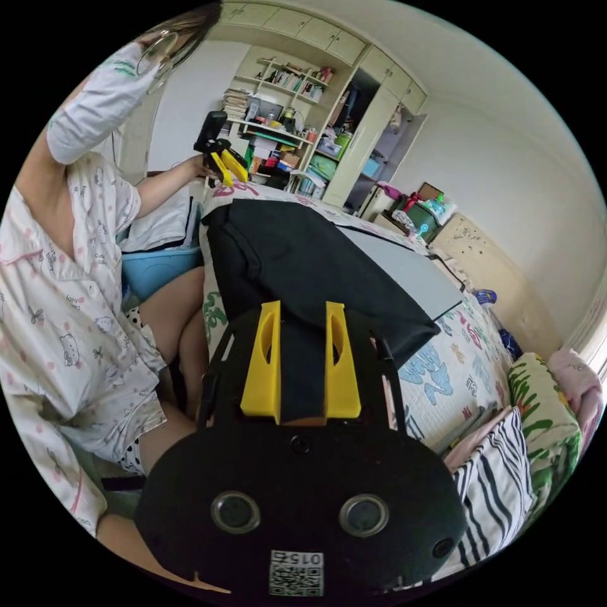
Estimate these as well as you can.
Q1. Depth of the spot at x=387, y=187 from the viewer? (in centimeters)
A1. 259.0 cm

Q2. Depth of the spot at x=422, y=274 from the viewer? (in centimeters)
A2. 94.9 cm

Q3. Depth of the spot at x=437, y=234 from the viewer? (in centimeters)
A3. 243.6 cm

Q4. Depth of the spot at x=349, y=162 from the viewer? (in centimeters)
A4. 275.2 cm

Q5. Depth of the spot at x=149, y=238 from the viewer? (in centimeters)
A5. 65.8 cm

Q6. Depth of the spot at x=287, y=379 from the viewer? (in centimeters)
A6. 24.9 cm

